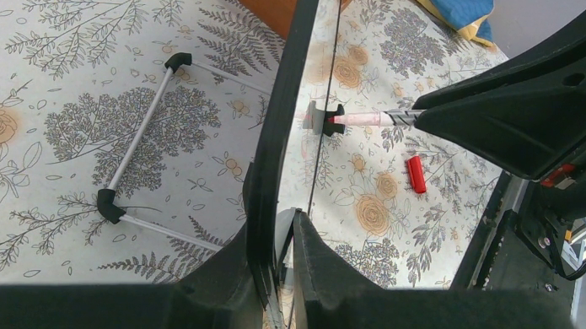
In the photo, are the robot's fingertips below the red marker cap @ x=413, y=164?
yes
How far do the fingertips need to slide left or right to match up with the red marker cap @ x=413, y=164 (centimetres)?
14.2 centimetres to the right
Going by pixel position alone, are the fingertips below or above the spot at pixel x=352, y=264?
above
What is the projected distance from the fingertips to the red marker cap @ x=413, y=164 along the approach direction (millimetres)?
179 millimetres
